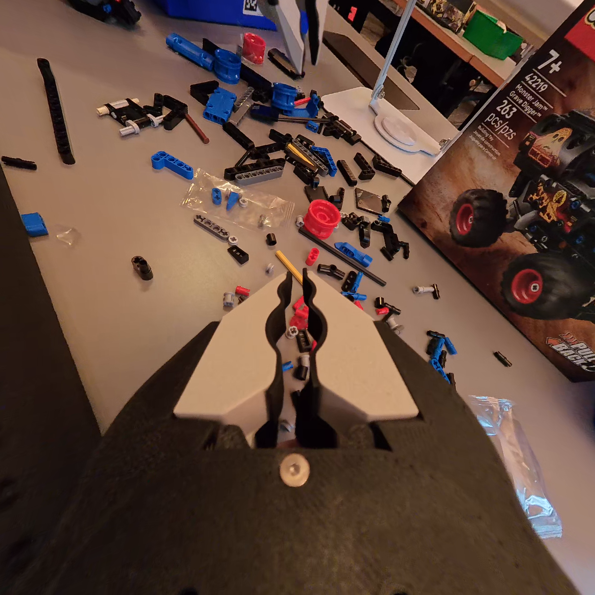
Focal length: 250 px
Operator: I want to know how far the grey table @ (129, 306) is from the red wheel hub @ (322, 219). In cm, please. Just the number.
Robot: 16.6
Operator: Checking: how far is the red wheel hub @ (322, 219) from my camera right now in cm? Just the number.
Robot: 23.0
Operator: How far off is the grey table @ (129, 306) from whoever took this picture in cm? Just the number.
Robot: 15.4
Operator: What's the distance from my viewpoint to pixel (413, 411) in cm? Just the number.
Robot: 6.5
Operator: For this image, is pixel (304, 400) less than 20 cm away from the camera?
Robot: Yes
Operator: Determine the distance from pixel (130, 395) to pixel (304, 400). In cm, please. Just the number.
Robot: 9.9
